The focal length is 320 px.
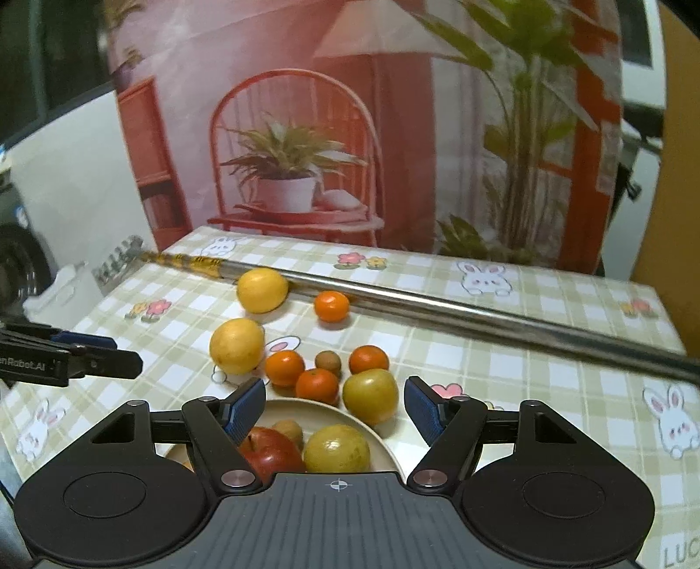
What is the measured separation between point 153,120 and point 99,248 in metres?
0.82

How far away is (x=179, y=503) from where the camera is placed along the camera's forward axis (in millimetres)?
47

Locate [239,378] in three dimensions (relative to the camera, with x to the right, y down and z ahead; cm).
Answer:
(-9.8, 7.2, 32.7)

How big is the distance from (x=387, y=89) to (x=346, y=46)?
0.12 m

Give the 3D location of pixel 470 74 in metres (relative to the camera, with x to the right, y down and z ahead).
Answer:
(0.241, -0.417, 0.439)

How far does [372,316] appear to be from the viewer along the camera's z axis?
38.3cm

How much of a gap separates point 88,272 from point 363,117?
1.17 meters

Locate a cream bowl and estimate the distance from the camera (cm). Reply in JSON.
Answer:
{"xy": [333, 409], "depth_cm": 25.3}

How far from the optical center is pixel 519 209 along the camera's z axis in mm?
559

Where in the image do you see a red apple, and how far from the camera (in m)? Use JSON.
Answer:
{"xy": [269, 451], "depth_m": 0.193}

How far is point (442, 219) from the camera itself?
2.100 feet

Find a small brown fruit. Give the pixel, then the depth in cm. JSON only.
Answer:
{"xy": [328, 362], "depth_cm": 30.6}

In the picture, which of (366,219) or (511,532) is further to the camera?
(366,219)

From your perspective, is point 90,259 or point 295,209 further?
point 90,259

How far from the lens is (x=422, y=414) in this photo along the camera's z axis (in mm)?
110

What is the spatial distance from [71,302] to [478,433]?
4.466 ft

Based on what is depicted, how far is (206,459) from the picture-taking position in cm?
6.4

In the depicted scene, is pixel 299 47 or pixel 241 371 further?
pixel 299 47

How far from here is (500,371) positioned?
29.3cm

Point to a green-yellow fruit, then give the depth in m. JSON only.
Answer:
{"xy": [370, 396], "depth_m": 0.250}

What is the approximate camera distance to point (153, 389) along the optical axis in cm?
32.1

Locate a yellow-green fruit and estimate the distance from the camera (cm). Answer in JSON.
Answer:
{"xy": [337, 449], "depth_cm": 20.8}
